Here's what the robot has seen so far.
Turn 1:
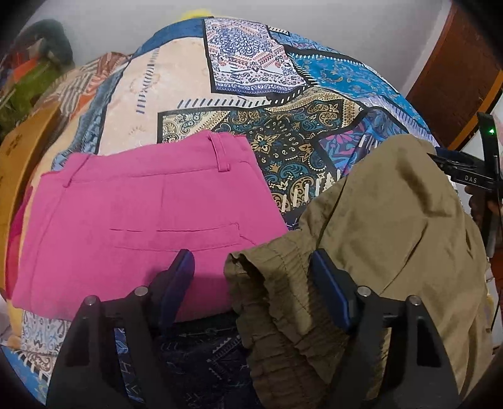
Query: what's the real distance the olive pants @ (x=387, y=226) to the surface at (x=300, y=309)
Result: 7.0 cm.
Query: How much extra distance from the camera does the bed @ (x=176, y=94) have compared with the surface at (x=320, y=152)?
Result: 6.5 cm.
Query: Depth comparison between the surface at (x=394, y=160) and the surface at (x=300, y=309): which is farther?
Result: The surface at (x=394, y=160).
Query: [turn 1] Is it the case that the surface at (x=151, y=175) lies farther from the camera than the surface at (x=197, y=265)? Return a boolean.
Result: True
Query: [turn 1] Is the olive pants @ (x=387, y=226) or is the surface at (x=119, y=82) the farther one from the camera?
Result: The surface at (x=119, y=82).
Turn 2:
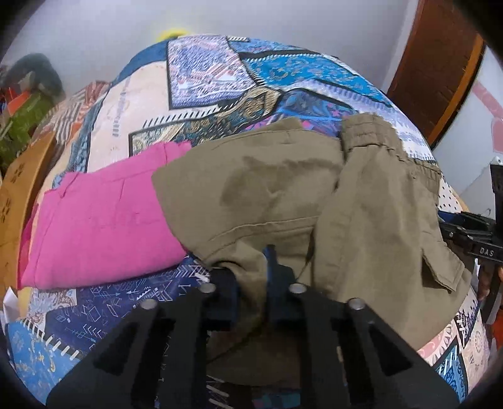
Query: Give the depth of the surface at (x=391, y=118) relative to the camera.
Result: 25.2 cm.
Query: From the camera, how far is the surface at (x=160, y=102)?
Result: 28.3 cm.
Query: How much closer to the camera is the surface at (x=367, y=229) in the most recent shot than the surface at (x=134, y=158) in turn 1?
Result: 4.9 cm.
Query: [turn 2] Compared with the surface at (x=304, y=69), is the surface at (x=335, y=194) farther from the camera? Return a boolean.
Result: False
